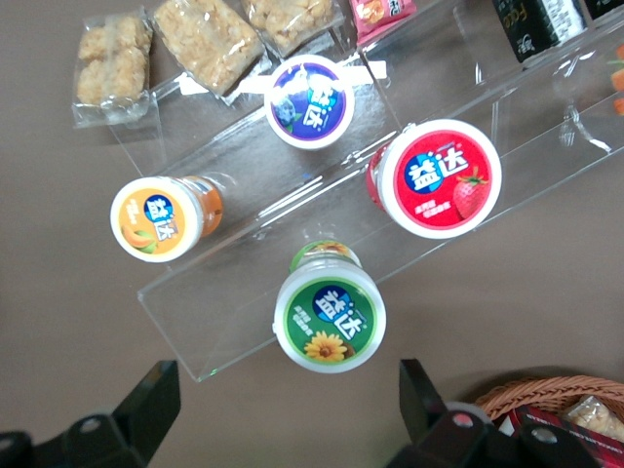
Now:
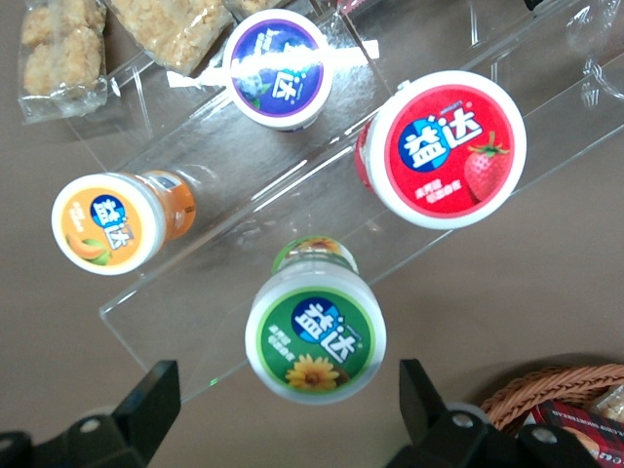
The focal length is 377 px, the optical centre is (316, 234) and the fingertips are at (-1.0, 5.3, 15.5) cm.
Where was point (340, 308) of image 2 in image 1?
[351, 296]
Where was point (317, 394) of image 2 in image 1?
[328, 364]
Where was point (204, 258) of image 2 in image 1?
[231, 254]
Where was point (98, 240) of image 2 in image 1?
[148, 232]
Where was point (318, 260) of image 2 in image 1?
[333, 258]
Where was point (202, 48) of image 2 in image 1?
[236, 72]
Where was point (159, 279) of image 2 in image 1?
[192, 269]
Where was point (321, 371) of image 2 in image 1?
[332, 346]
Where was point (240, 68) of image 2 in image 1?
[278, 99]
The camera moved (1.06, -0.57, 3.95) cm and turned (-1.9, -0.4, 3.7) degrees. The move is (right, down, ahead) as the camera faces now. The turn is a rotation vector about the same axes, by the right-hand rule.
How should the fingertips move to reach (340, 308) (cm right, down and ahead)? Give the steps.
Match in image 1: (351, 296)
Lens distortion: small
With the camera's turn undone = (351, 296) rotated by (1.9, 0.4, -3.7) degrees = (357, 281)
Parallax in y = 281 - 308 = -27 px
Pixels from centre = 281 - 234 = 47 px
Depth = (focal length * move down - pixels from centre * move ahead) / parallax = (377 * (-0.57) - 47 * 3.95) / (-27) = (-214.89 - 185.65) / (-27) = -400.54 / (-27) = 14.8 cm
Right of the camera = (x - centre x) * depth / focal length = (340 - 316) * 14.8 / 377 = 0.9 cm
Down from the camera = (y - centre y) * depth / focal length = (308 - 234) * 14.8 / 377 = 2.9 cm
Offset = (right, down, depth) - fingertips = (0.9, 2.9, 14.8) - (-1.0, 5.3, 15.5) = (1.9, -2.4, -0.7) cm
Would closing now pinch that exact spot? no
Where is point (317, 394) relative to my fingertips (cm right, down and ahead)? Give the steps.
Match in image 1: (328, 364)
Lens distortion: small
With the camera's turn undone = (328, 364) rotated by (1.9, 0.4, -3.7) degrees = (338, 349)
Parallax in y = 349 - 394 = -45 px
Pixels from centre = 349 - 234 = 115 px
Depth = (focal length * move down - pixels from centre * move ahead) / parallax = (377 * (-0.57) - 115 * 3.95) / (-45) = (-214.89 - 454.25) / (-45) = -669.14 / (-45) = 14.9 cm
Right of the camera = (x - centre x) * depth / focal length = (317 - 316) * 14.9 / 377 = 0.0 cm
Down from the camera = (y - centre y) * depth / focal length = (394 - 234) * 14.9 / 377 = 6.3 cm
Offset = (right, down, depth) - fingertips = (0.0, 6.3, 14.9) - (-1.0, 5.3, 15.5) = (1.0, 1.0, -0.6) cm
Would closing now pinch that exact spot? yes
